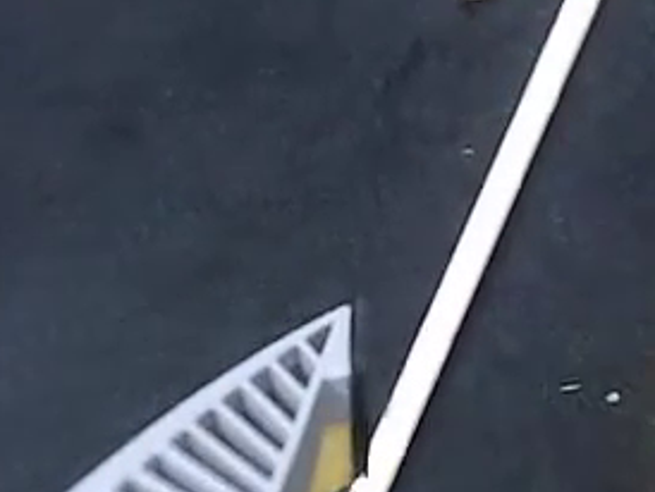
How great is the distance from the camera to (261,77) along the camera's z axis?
0.205 m

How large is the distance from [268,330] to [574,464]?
5.6cm

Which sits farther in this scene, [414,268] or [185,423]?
[414,268]

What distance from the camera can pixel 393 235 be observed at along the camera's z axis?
192 millimetres

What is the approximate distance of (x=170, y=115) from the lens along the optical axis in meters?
0.205

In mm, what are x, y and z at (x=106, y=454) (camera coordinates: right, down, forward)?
(-36, 34, 187)

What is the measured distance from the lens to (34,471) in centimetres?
18.8

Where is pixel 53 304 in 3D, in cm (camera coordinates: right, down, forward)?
(-4.8, 1.0, 19.6)

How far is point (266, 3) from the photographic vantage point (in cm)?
21.0

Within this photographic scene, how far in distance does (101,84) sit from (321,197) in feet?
0.159

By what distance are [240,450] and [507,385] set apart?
8.3 centimetres

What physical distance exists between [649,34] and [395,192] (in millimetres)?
56

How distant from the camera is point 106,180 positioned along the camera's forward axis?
0.664 ft

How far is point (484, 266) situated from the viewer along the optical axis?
187 mm

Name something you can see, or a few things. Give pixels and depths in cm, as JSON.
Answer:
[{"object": "loose chopstick", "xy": [493, 216], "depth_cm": 18.9}]

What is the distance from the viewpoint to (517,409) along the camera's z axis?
0.588ft
